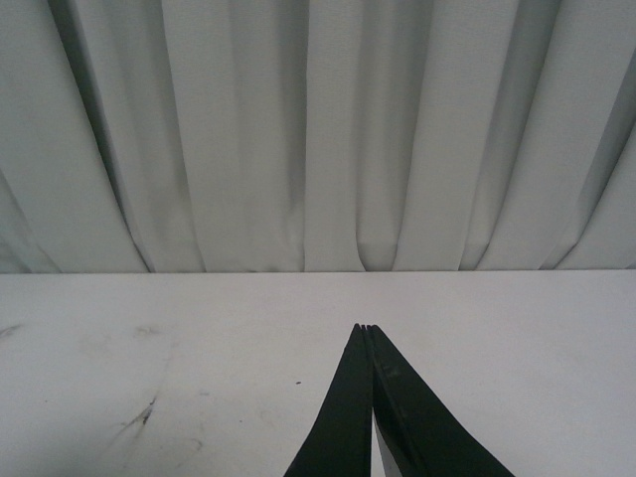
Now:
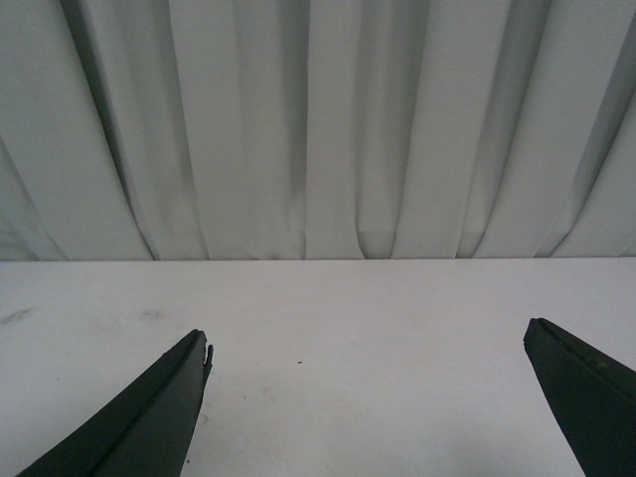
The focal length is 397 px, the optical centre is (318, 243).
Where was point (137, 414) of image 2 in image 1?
on the gripper
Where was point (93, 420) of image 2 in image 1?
on the gripper
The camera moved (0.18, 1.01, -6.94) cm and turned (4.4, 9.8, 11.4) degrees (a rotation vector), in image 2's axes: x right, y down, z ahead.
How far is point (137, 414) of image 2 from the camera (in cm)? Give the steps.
In image 1: it moves with the camera, so can't triangulate
Estimated depth ≈ 7.3 cm
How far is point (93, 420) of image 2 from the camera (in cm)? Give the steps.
In image 1: it moves with the camera, so can't triangulate
Estimated depth ≈ 7.2 cm
